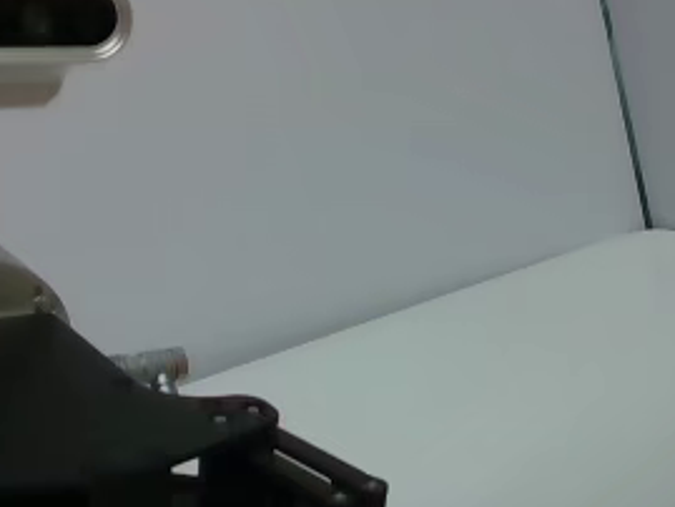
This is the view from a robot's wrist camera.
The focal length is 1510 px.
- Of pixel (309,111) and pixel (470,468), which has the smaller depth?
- pixel (470,468)
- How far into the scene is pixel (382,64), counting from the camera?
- 0.907 metres
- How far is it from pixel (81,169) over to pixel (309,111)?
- 0.136 metres
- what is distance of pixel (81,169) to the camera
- 0.862 metres
